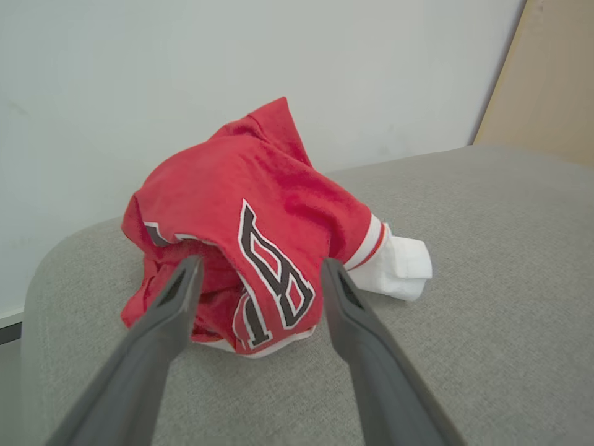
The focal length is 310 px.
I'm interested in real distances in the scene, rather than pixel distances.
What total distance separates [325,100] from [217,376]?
0.671 meters

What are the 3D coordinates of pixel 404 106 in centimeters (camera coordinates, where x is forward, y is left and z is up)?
(89.1, -29.4, 32.2)

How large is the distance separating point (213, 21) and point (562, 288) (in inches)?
23.16

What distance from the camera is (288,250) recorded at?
0.132 metres

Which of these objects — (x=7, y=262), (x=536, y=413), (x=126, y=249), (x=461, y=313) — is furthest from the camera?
(x=7, y=262)

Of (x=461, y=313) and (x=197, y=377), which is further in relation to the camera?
(x=461, y=313)

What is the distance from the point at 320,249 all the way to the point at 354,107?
715 mm

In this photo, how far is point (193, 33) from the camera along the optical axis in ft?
1.650

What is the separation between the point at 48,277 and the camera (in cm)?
26.6

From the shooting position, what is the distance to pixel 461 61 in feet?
3.112

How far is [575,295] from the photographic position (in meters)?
0.250

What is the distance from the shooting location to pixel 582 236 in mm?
334

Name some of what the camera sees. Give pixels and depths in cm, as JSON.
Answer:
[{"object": "crumpled bright red fabric jersey", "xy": [253, 235], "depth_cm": 12.5}]

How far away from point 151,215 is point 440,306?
0.205 metres

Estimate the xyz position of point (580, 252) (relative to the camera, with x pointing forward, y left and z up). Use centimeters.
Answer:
(30.6, -27.4, -2.8)

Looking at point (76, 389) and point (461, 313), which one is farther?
point (461, 313)

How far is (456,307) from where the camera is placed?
22.7 cm

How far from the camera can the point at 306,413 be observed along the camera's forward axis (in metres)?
0.156
